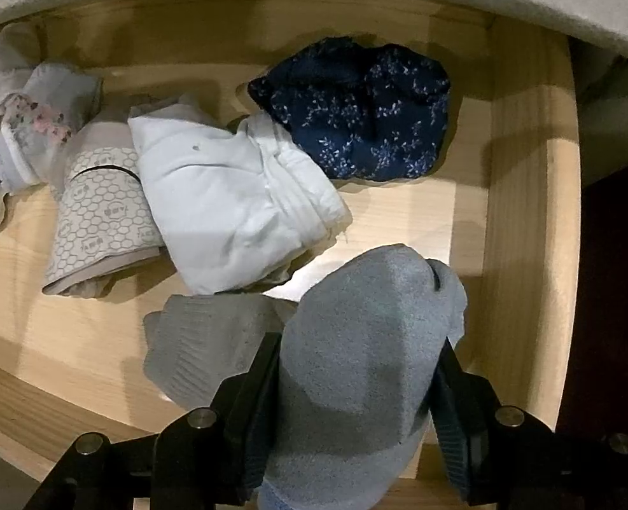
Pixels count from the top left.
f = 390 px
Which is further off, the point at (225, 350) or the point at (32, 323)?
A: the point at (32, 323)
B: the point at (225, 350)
A
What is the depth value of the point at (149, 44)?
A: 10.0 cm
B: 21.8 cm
B
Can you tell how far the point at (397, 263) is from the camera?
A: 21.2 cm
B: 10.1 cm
B
